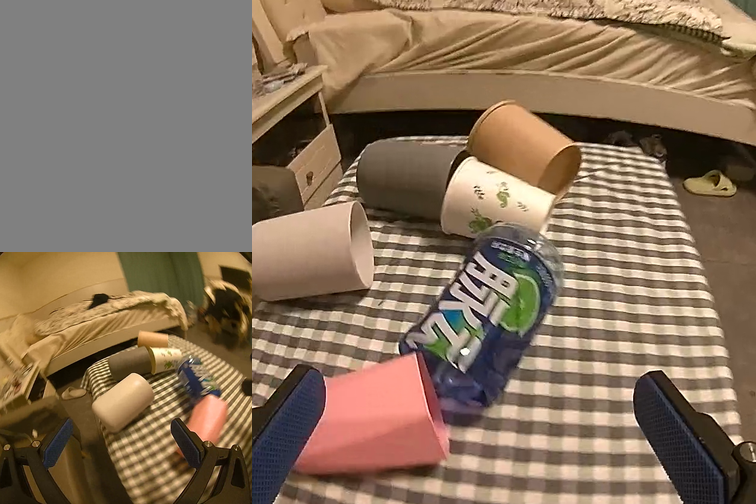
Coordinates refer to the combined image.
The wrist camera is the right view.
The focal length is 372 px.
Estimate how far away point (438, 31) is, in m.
1.014
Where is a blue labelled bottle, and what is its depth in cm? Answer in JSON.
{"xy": [488, 316], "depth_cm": 20.0}
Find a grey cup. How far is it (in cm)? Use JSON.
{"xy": [403, 180], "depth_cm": 31.8}
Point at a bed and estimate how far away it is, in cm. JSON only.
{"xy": [542, 39], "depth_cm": 98.1}
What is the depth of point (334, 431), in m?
0.166
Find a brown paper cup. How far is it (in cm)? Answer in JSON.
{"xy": [521, 144], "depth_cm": 32.3}
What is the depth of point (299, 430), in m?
0.087
